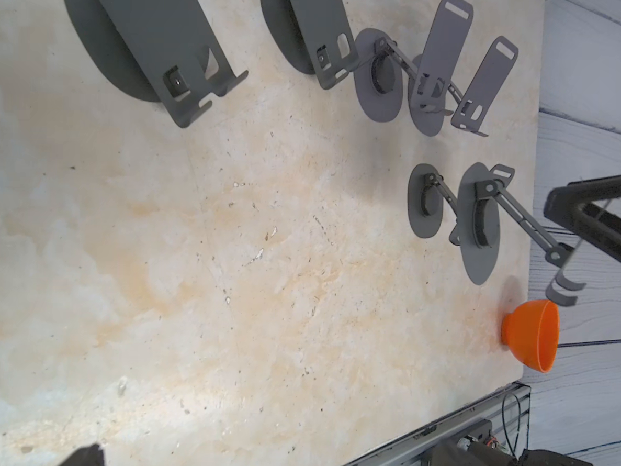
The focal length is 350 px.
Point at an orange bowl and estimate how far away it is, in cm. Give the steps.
Position in the image: (531, 328)
Edges: (501, 329), (558, 338)
Apparent span = √((558 − 501)² + (338 − 329)²) = 58 px
Real span ≈ 9.3 cm
Distance from the camera = focal length × real span / apparent span = 350 × 9.3 / 58 = 56.1 cm
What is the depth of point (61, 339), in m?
0.191
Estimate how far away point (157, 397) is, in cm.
22.6
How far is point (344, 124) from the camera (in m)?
0.323
